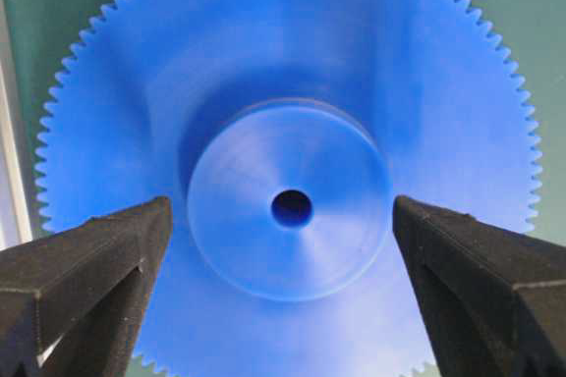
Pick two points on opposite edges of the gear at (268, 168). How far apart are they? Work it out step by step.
True size: about 15.7 cm
Edge pixels: (37, 168), (538, 168)
Size in the image = 538 - 37 = 501 px
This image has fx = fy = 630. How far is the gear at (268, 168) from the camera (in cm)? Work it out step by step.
Depth = focal length * true size / size in the image = 630 * 15.7 / 501 = 19.7 cm
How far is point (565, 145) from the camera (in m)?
0.21
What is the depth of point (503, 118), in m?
0.19
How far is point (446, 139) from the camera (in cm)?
19.5
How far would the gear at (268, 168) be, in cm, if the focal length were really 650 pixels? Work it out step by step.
Depth = focal length * true size / size in the image = 650 * 15.7 / 501 = 20.4 cm
